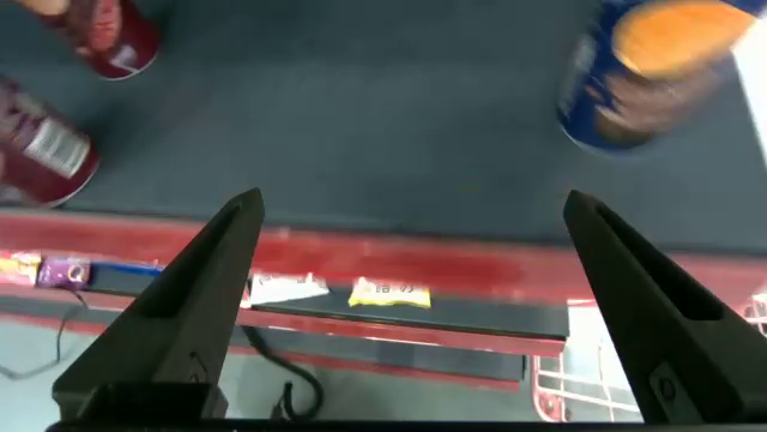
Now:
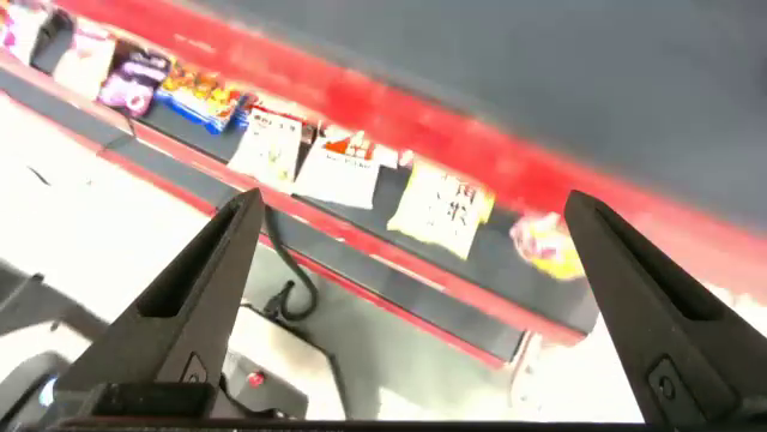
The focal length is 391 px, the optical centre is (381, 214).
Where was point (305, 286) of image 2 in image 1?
[304, 380]
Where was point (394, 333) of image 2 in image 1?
[404, 391]
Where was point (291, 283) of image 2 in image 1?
[289, 385]
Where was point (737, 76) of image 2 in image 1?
[542, 126]
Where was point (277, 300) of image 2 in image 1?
[280, 406]
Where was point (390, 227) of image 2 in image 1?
[351, 303]
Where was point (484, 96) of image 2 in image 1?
[347, 214]
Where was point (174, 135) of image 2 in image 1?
[123, 292]
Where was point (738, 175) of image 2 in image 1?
hidden
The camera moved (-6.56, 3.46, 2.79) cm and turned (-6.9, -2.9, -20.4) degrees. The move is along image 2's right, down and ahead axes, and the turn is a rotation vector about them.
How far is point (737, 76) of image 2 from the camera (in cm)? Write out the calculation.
Same point in image 1: (542, 126)
Lens distortion: small
Without the rotation = (542, 126) rotated by (6.9, 2.9, 20.4) degrees = (600, 143)
Shift in x = 600 - 737 = -137 px
Pixels from centre = 600 - 381 = 219 px
Depth = (focal length · move right - pixels from centre · move ahead) / shift = (391 · (-6.56) - 219 · 2.79) / (-137) = (-2564.96 - 611.01) / (-137) = -3175.97 / (-137) = 23.2 cm
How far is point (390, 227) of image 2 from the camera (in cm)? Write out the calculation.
Same point in image 1: (351, 303)
Lens distortion: small
Without the rotation = (351, 303) rotated by (6.9, 2.9, 20.4) degrees = (351, 243)
Shift in x = 351 - 390 = -39 px
Pixels from centre = 351 - 381 = -30 px
Depth = (focal length · move right - pixels from centre · move ahead) / shift = (391 · (-6.56) - (-30) · 2.79) / (-39) = (-2564.96 - (-83.7)) / (-39) = -2481.26 / (-39) = 63.6 cm
